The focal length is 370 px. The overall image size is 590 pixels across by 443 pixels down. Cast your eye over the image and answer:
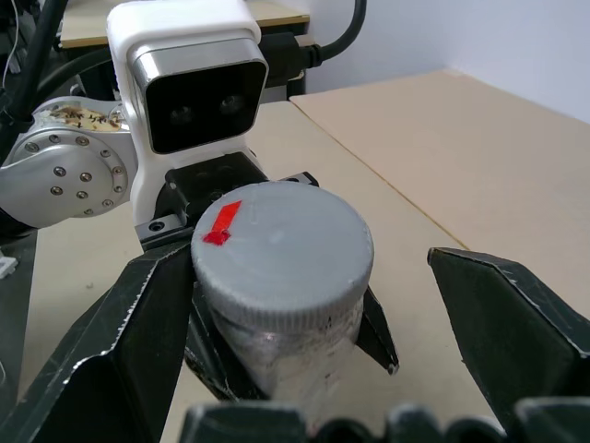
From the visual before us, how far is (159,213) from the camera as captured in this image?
0.158 meters

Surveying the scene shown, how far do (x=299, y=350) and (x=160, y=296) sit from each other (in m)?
0.037

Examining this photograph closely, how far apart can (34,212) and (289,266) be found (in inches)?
6.52

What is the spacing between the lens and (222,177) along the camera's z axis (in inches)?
5.81

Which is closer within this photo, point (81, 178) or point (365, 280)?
point (365, 280)

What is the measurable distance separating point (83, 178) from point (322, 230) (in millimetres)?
144

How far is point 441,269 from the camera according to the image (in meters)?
0.094

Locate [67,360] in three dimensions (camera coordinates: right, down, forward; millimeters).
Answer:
(-35, 21, 56)

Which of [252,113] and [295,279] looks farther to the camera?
[252,113]

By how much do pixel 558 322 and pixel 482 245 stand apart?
0.320m

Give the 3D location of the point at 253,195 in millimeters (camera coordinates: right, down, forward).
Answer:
(-11, -8, 109)

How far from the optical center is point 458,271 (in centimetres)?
8.7

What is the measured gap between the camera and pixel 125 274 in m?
0.071

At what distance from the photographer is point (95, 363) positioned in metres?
0.056

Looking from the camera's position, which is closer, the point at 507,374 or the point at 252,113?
the point at 507,374

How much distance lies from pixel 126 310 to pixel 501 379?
2.89 inches

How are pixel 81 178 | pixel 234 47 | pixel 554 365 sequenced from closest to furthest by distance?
pixel 554 365 → pixel 234 47 → pixel 81 178

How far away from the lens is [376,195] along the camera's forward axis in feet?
1.373

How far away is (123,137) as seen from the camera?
0.178m

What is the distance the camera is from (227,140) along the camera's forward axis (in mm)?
150

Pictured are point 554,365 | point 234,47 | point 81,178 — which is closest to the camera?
point 554,365

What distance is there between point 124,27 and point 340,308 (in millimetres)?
99

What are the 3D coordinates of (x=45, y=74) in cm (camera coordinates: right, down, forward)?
(-10.6, -6.5, 15.6)
